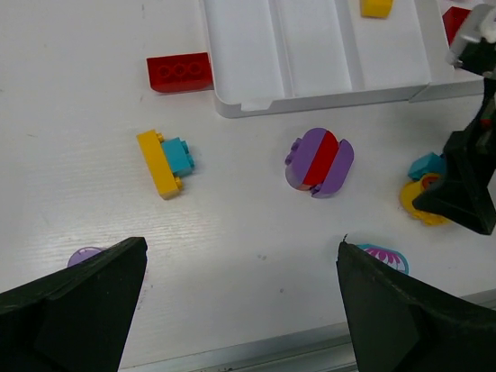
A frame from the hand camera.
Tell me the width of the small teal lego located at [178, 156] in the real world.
23 mm
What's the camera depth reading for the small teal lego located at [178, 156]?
343 mm
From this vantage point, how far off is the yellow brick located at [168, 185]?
338 mm
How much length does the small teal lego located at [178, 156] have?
37 mm
